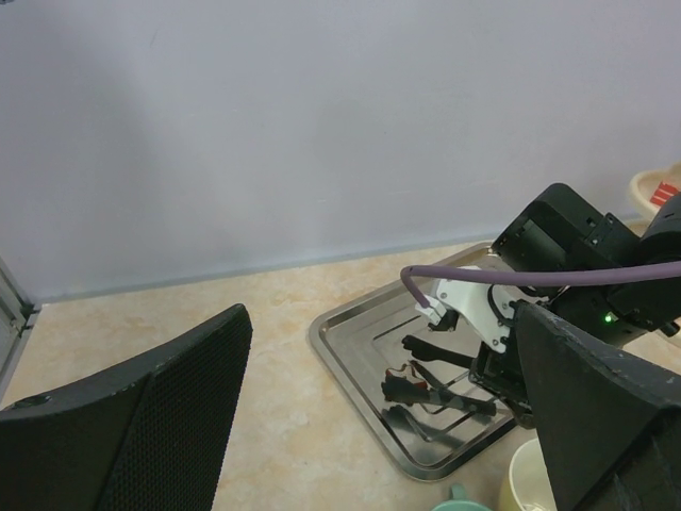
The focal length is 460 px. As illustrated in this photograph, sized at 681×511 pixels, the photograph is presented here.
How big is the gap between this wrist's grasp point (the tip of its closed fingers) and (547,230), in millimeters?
208

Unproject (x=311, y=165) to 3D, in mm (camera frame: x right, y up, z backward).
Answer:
(-40, 126, -652)

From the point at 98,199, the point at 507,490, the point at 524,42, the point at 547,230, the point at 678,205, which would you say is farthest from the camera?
the point at 98,199

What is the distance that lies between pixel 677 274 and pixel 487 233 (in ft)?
1.837

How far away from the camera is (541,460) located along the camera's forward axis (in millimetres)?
381

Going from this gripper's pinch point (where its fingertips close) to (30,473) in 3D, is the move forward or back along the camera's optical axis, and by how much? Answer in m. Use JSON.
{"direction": "back", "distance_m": 0.088}

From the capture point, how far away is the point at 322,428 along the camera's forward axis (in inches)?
19.86

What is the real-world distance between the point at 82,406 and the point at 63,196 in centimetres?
63.8

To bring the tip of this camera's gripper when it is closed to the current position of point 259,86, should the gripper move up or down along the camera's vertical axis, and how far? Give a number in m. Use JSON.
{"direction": "up", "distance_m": 0.227}

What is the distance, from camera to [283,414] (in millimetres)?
520

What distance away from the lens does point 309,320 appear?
2.057 ft

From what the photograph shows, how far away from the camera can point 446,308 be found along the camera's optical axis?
0.383 metres

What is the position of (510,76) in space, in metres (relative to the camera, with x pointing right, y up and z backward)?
(0.236, 0.250, -0.618)

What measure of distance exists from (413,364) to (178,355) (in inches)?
18.93

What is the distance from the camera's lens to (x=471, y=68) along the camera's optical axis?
1.976 ft

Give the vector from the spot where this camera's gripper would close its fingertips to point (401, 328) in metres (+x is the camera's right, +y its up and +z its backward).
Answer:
(0.068, -0.077, -0.459)

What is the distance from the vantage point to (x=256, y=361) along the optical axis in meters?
0.581

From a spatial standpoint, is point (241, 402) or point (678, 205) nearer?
point (678, 205)

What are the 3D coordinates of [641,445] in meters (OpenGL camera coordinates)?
(0.051, -0.032, -0.073)

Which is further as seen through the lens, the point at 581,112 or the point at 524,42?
the point at 581,112

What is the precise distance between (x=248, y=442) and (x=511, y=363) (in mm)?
292

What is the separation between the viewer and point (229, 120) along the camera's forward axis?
59.6 cm

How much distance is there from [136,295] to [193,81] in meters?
0.311

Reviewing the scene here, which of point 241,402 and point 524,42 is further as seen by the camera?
point 524,42

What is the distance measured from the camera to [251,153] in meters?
0.628

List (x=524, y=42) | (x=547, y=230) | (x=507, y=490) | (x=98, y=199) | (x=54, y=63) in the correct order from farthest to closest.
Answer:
1. (x=98, y=199)
2. (x=524, y=42)
3. (x=54, y=63)
4. (x=507, y=490)
5. (x=547, y=230)

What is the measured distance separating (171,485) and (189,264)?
64.9cm
